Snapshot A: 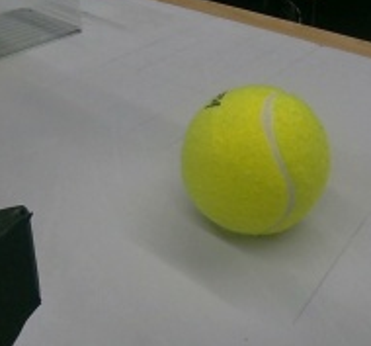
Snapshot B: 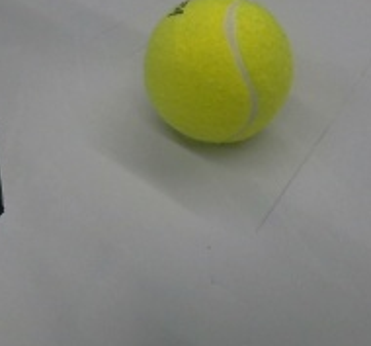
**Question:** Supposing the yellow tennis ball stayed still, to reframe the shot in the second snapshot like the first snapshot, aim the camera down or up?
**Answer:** up

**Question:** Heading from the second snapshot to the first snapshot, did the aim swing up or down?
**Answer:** up

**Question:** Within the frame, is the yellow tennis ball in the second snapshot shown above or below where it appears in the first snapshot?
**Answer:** above

